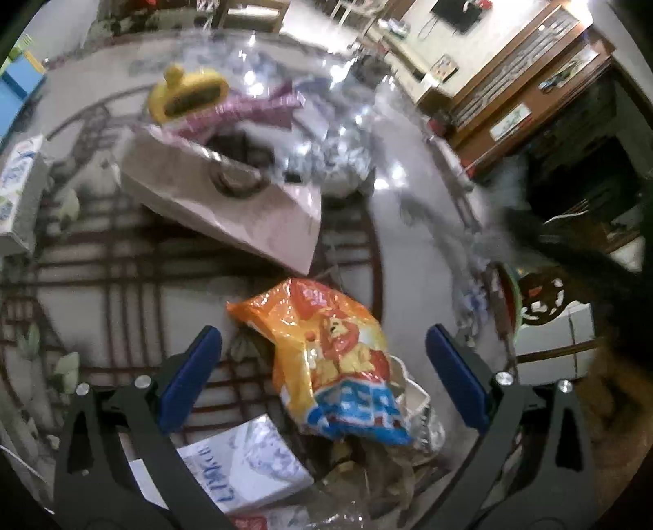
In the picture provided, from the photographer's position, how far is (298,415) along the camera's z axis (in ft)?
0.360

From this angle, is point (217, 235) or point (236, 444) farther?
point (217, 235)

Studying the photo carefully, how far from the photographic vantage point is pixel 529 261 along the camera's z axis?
12.1 cm

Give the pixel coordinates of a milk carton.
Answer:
[21,184]

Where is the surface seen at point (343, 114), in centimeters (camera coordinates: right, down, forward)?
(2.8, -20.0, 31.7)

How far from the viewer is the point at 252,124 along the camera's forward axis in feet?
0.799

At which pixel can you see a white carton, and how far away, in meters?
(241, 461), 0.097 meters

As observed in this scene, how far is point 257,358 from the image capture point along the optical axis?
0.539ft

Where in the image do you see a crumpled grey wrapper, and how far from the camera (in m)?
(339,163), 0.208 m

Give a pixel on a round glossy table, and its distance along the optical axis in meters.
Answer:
[408,228], 0.277 meters

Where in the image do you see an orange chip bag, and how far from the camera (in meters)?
(331,343), 0.126 meters

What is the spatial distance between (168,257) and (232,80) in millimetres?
257

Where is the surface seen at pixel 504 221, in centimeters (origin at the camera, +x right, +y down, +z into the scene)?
(11.5, -2.2, 12.9)

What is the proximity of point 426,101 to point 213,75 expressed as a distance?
2674mm

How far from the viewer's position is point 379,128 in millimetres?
340

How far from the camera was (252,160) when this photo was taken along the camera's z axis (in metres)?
0.225

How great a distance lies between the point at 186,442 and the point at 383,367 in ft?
0.476

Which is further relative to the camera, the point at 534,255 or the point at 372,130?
the point at 372,130

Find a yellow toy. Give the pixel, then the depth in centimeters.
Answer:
(188, 94), 18.0 centimeters

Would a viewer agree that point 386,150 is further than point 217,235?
Yes

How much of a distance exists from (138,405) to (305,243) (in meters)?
0.151

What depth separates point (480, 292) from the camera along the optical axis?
0.974ft

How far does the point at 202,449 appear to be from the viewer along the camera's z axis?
9.8 centimetres
